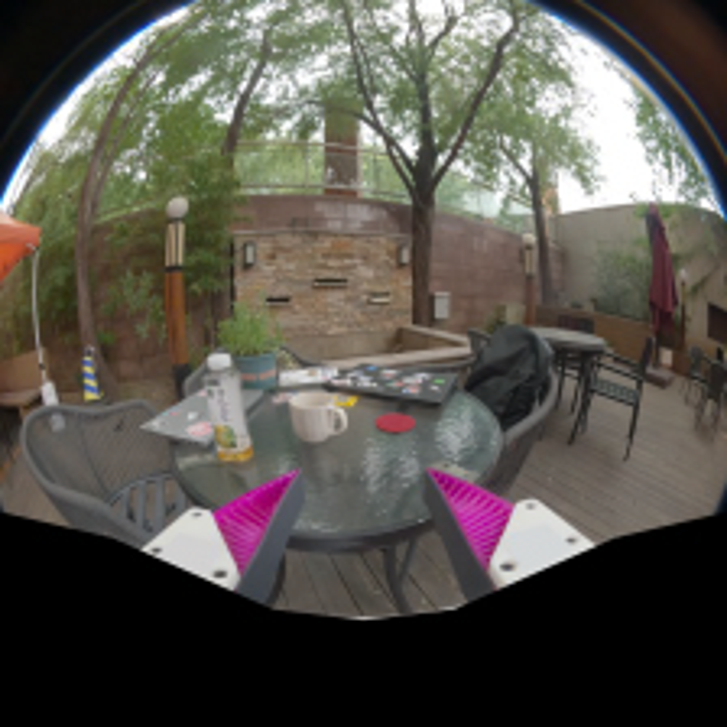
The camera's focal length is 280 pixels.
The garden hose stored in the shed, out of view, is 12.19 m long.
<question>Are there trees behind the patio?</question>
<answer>Yes, there are.</answer>
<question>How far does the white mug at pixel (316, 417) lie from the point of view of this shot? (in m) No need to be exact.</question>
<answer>0.5</answer>
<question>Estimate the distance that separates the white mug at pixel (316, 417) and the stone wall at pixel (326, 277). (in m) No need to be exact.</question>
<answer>3.2</answer>
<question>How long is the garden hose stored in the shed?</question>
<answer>The garden hose is 12.19 m long.</answer>
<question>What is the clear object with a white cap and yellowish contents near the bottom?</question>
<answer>A drink bottle</answer>
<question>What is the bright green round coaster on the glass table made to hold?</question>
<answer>The round, flat item on the table is red, not bright green.</answer>
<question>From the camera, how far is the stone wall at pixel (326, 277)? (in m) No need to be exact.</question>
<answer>3.5</answer>
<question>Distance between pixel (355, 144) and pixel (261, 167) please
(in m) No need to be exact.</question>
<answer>1.4</answer>
